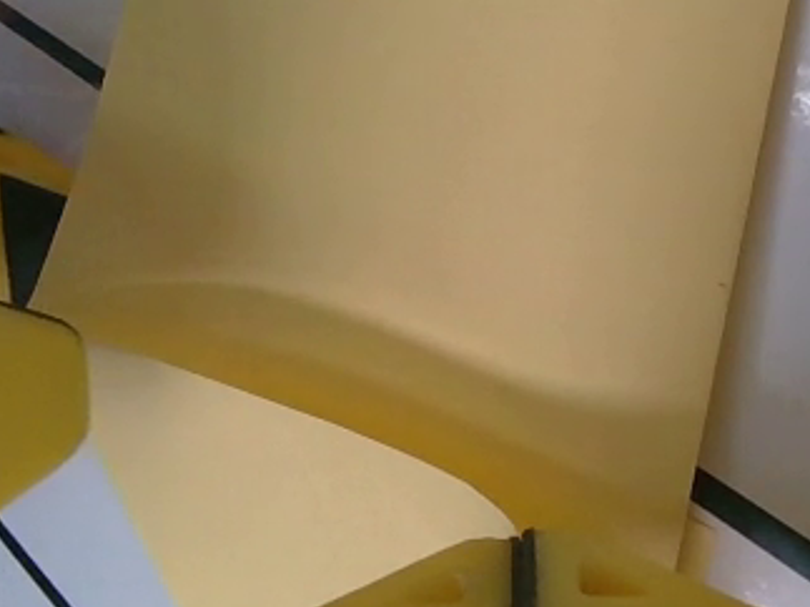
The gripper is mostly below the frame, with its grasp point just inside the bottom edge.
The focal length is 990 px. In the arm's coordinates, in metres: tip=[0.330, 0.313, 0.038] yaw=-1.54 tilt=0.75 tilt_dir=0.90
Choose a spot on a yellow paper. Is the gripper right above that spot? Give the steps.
Yellow paper: pixel (417, 169)
Spot straight below the gripper: (642, 530)
Gap right in the image ~ -0.030 m
Gap up in the image ~ 0.042 m
Image right, in the arm's axes = (cos(yaw), sin(yaw)) = (cos(-1.54), sin(-1.54)) = (0.031, -1.000)
Image up, in the arm's axes = (-sin(yaw), cos(yaw)) = (1.000, 0.031)
Move = gap right * image right + gap up * image up = -0.030 * (0.031, -1.000) + 0.042 * (1.000, 0.031) = (0.041, 0.031) m
Target = tip + move = (0.330, 0.313) + (0.041, 0.031) = (0.371, 0.344) m
Length of the move = sqrt(0.041**2 + 0.031**2) = 0.051 m
Lined up (within 0.02 m)? 0.051 >= 0.02, so no
